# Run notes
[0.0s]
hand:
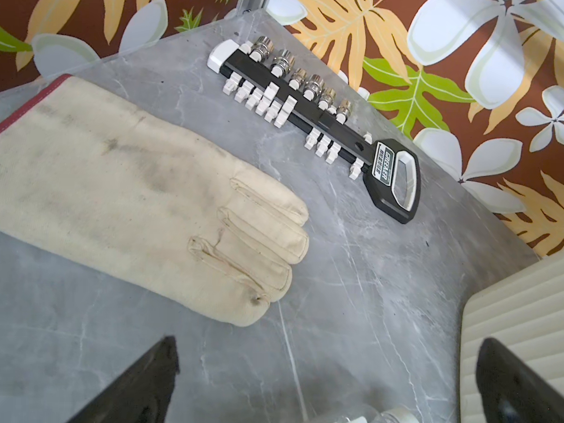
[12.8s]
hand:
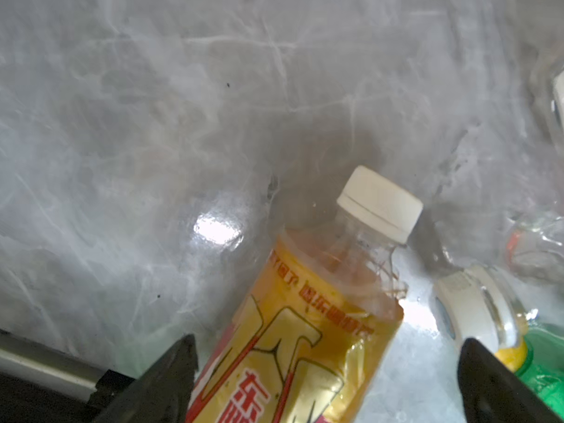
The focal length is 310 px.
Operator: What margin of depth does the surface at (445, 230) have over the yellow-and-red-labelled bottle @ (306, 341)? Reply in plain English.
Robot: About 1.7 inches.
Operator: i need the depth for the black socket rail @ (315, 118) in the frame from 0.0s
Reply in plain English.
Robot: Close to 15.5 inches.
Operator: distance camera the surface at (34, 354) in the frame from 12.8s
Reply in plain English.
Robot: Roughly 7.1 inches.
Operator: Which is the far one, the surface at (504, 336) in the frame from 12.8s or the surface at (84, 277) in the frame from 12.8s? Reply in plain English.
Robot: The surface at (84, 277) in the frame from 12.8s sits farther back.
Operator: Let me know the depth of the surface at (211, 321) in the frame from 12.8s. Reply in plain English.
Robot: About 6.6 inches from the camera.
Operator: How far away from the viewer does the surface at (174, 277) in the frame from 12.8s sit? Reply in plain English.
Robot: I'd say 6.5 inches.
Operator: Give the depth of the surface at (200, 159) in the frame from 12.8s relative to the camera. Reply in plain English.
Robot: Somewhere near 5.9 inches.
